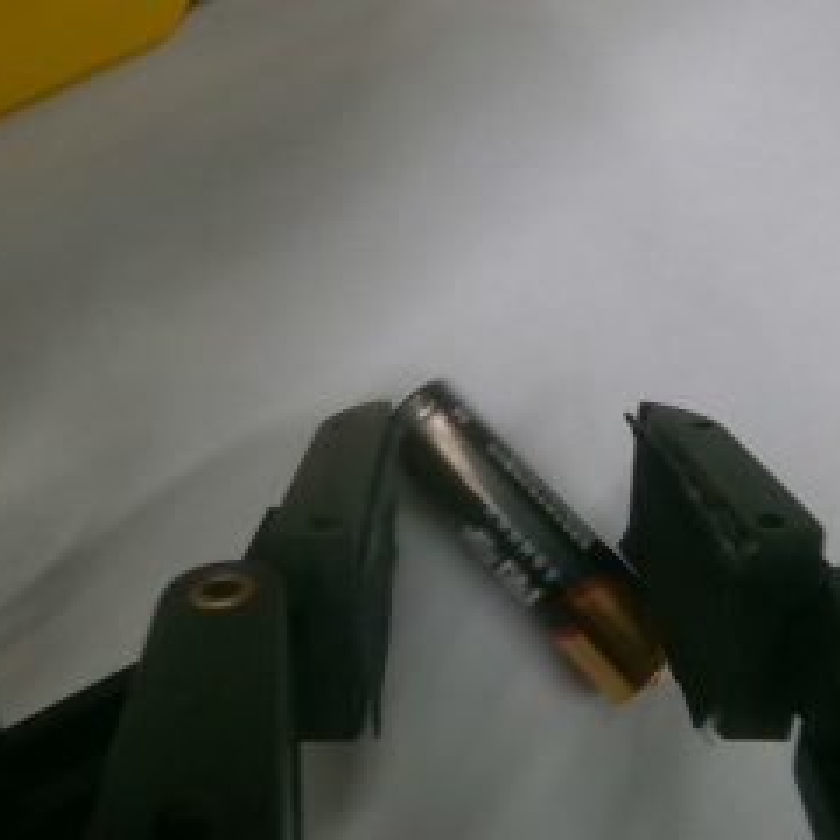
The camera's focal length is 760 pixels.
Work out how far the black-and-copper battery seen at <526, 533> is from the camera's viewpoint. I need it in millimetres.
97 mm
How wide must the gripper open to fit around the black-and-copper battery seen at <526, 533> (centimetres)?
1.2 cm
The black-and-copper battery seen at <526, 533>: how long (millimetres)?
48 mm
